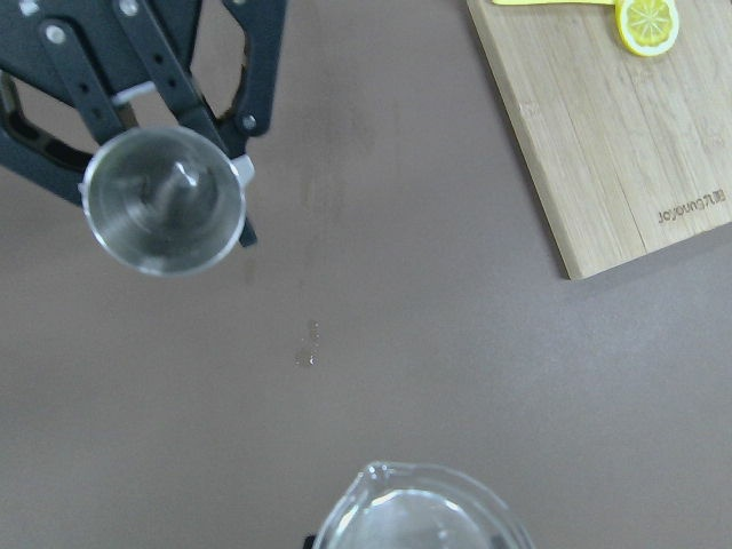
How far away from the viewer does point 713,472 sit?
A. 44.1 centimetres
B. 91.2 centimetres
A. 44.1 centimetres

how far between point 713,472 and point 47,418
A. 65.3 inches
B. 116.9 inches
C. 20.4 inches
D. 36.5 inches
C. 20.4 inches

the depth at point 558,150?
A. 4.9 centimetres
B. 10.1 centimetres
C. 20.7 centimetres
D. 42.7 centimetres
D. 42.7 centimetres

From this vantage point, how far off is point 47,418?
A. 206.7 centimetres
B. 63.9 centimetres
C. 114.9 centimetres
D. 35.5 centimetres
D. 35.5 centimetres

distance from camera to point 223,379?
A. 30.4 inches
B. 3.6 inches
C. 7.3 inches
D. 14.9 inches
D. 14.9 inches

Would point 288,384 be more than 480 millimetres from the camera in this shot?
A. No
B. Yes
A. No

